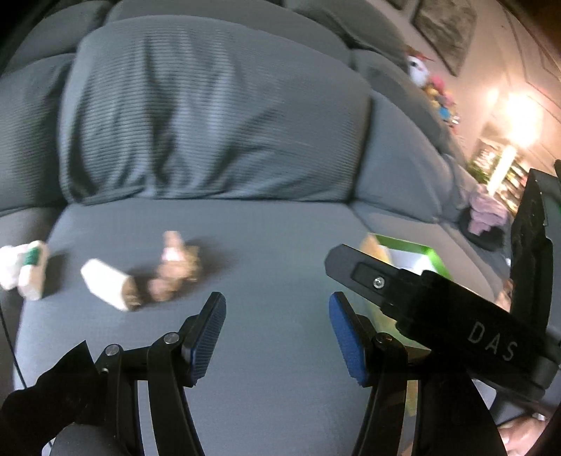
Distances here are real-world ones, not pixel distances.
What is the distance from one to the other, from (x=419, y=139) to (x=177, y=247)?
2.067 ft

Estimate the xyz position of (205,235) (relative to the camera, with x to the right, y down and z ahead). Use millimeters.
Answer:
(-101, -2, 291)

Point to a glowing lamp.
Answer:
(522, 119)

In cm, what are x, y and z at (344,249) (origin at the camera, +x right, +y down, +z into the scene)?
(3.4, 0.6, 10.9)

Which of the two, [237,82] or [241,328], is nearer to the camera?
[241,328]

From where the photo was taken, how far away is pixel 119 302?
16.8cm

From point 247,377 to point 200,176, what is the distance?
12.06 inches

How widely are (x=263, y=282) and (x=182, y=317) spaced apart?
0.106 meters

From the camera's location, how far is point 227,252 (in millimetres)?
281

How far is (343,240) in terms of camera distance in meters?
0.381

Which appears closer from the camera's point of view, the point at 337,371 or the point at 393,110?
the point at 337,371

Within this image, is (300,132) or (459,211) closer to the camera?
(300,132)

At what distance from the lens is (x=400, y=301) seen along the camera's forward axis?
7.4 cm

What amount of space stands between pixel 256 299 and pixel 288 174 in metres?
0.246

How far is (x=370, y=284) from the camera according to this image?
92 millimetres

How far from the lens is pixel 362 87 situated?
0.351 meters

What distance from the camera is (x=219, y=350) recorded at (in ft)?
0.601

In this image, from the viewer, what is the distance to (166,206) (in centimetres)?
30.8
